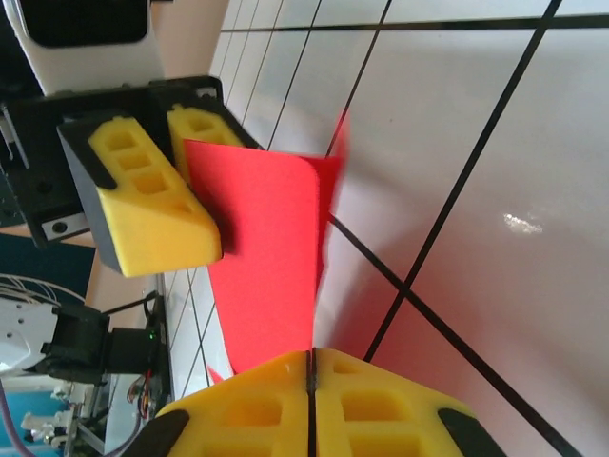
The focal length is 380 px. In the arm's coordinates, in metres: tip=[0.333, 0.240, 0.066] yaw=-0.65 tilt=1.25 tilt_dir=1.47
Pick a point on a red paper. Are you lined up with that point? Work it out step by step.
Red paper: at (267, 199)
Going straight down, the gripper lands at: (460, 381)
Offset right in the picture ≈ 0.005 m (measured parallel to the ground, though from here the point appears left of the landing spot)
Offset up in the picture ≈ 0.041 m
Picture right, in the arm's axes = (cos(yaw), sin(yaw)) = (cos(-0.65), sin(-0.65)) = (0.796, -0.605)
Picture up, in the arm's axes = (-sin(yaw), cos(yaw)) = (0.605, 0.796)
Move = offset right * picture right + offset up * picture up = 0.005 * (0.796, -0.605) + 0.041 * (0.605, 0.796) = (0.029, 0.030) m
Goal = tip + move = (0.333, 0.240) + (0.029, 0.030) = (0.362, 0.270) m
Length of the move = sqrt(0.029^2 + 0.030^2) = 0.042 m
Lined up (within 0.02 m)? 0.042 >= 0.02, so no
